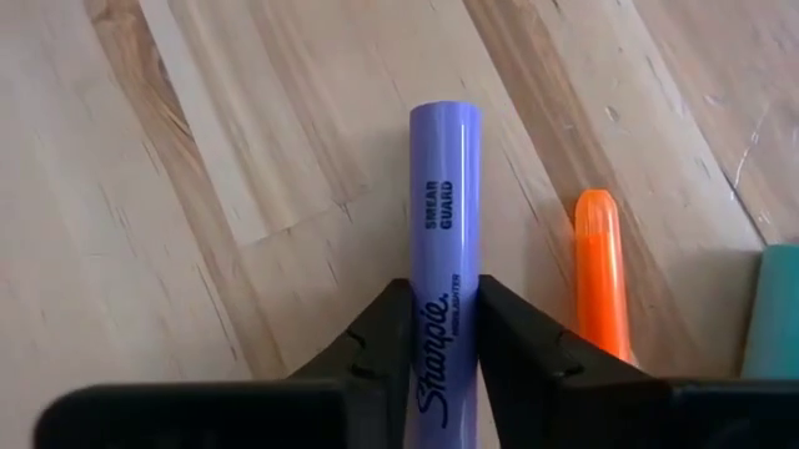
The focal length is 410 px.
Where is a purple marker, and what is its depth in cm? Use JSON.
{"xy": [445, 120], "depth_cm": 8.2}
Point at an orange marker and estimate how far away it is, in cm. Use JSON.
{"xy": [597, 236], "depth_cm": 9.4}
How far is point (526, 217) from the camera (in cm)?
9.8
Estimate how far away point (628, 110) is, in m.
0.099
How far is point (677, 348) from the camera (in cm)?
9.8
